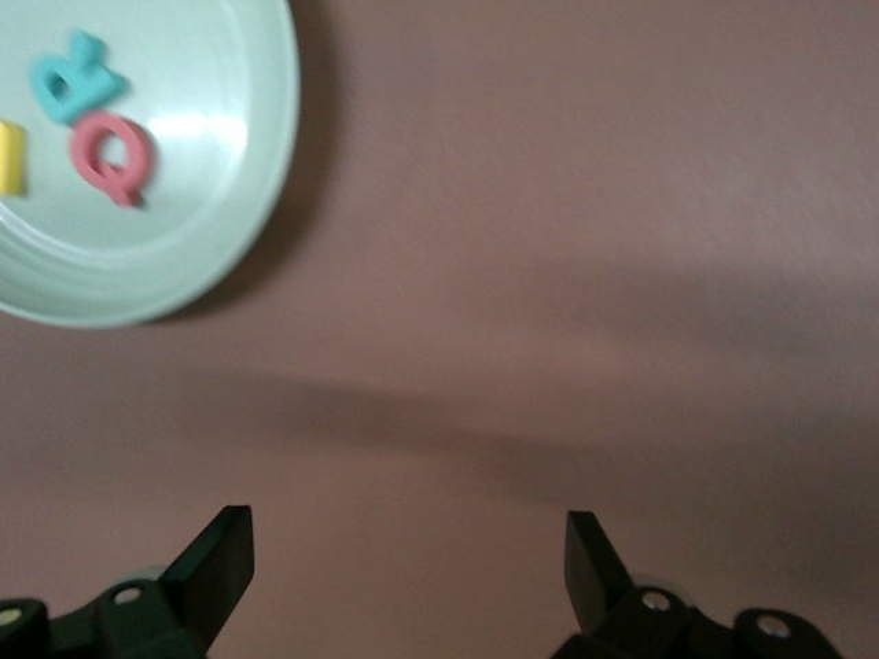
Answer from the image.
In the gripper's frame, what is the left/right and up/down move toward the plate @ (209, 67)?
[a] left by 3.4 inches, then down by 6.6 inches
[b] right by 3.4 inches, then down by 6.6 inches
[c] right by 3.4 inches, then up by 6.6 inches
[d] left by 3.4 inches, then up by 6.6 inches
Answer: [d]
In the approach direction, what's the distance between the fingertips and the plate?
[a] 4.9 inches
[b] 2.7 inches
[c] 8.8 inches
[d] 1.5 inches
Answer: [b]
